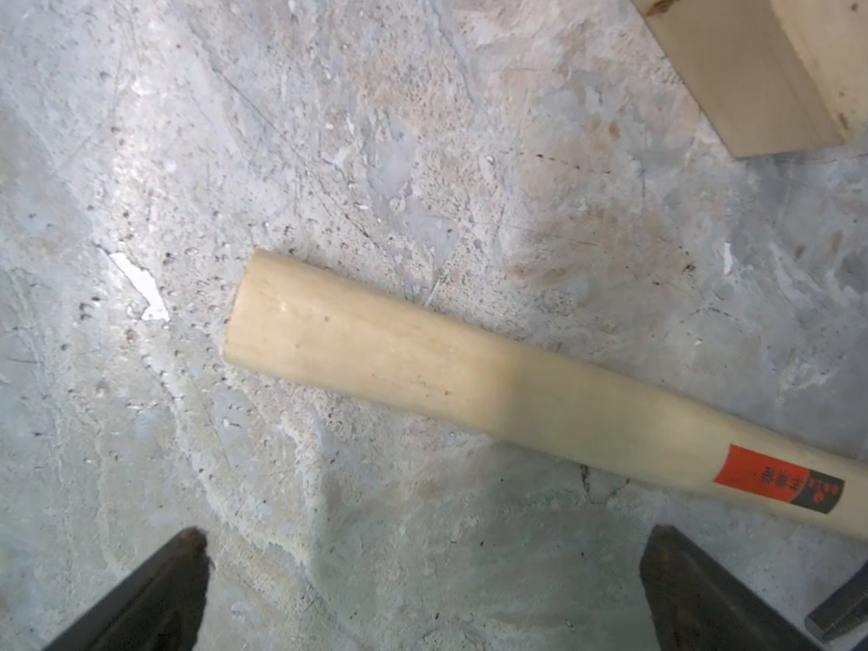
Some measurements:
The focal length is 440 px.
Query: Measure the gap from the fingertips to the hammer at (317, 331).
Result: 6.0 cm
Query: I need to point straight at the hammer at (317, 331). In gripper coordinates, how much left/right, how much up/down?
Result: left: 2.9 cm and up: 2.6 cm
